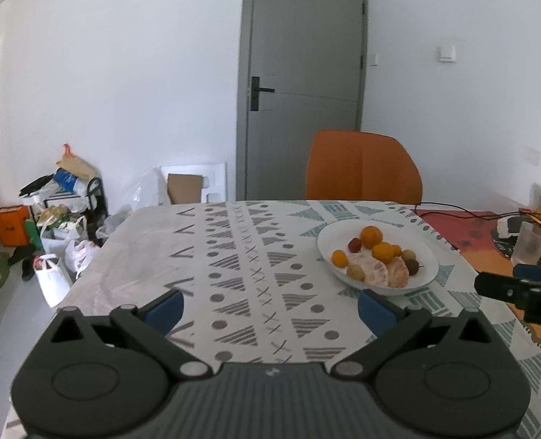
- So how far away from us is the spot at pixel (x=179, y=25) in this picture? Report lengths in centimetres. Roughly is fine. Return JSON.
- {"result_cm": 132}
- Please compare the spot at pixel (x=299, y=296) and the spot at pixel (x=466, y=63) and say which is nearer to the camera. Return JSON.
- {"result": "spot at pixel (x=299, y=296)"}
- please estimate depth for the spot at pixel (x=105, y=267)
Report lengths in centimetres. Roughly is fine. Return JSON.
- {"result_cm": 37}
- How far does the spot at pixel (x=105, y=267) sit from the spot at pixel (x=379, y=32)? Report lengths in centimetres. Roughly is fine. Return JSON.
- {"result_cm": 196}
